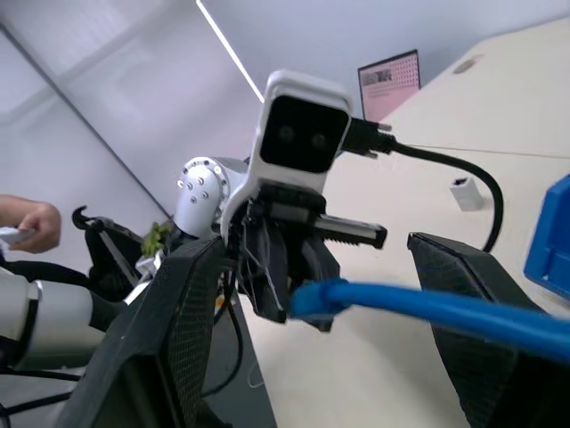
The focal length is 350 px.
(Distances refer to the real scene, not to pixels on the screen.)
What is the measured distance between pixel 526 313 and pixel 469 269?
0.068 ft

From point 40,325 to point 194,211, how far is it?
0.167 meters

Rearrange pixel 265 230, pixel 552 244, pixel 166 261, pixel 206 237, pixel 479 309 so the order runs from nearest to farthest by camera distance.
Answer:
pixel 479 309, pixel 166 261, pixel 265 230, pixel 552 244, pixel 206 237

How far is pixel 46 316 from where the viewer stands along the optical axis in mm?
306

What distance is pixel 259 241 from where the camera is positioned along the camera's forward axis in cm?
16.9

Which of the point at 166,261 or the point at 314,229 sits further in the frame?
the point at 314,229

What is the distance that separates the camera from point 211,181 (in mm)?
300

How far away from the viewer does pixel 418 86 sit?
2.825 ft

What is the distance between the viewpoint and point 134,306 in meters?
0.065

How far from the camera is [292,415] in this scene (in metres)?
0.305

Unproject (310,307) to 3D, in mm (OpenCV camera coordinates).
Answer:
(7, 23, 86)

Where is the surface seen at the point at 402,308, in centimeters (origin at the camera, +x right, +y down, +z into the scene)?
(2.1, 1.6, 6.1)

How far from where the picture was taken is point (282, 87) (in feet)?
0.537

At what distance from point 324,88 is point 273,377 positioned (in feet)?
0.964

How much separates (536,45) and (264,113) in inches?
26.73

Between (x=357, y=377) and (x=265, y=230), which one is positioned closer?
(x=265, y=230)

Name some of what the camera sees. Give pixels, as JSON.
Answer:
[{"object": "cable", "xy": [427, 312]}]

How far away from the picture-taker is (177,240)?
0.324m
